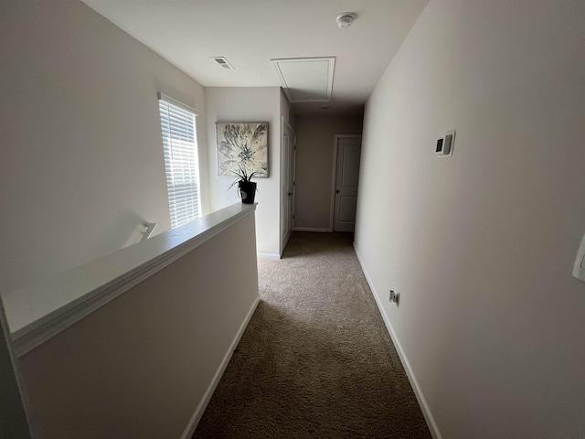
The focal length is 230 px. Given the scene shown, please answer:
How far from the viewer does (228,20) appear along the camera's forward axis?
5.59ft

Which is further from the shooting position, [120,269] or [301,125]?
[301,125]

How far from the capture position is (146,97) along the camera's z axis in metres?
2.15

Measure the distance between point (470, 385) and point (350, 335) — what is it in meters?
1.07

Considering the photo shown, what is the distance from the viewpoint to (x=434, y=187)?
130cm

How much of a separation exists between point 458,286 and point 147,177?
8.23 feet

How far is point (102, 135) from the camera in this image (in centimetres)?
172

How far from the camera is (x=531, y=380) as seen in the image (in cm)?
67

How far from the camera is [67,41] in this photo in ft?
4.78

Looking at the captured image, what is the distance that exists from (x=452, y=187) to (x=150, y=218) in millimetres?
2457

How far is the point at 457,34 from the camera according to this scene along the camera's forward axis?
1.12m

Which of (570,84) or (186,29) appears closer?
(570,84)

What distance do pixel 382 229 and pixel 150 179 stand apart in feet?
7.63

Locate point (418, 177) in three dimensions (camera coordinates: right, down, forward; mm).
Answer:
(822, -272, 1527)

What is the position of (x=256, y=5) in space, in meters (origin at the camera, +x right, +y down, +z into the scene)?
(-0.24, -1.41, 1.54)

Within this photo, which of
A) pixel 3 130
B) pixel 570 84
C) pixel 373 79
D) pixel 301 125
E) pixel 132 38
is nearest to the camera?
pixel 570 84

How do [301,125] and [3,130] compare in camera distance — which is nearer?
[3,130]

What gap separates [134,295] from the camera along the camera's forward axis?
2.61 feet

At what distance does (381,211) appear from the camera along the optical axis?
2.42 m

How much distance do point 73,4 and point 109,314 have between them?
2.02 metres

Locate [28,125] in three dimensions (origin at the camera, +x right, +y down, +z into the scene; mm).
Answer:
(-1444, -513, 1279)

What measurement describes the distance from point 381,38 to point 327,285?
241 cm

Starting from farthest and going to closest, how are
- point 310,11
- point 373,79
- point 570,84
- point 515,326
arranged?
1. point 373,79
2. point 310,11
3. point 515,326
4. point 570,84
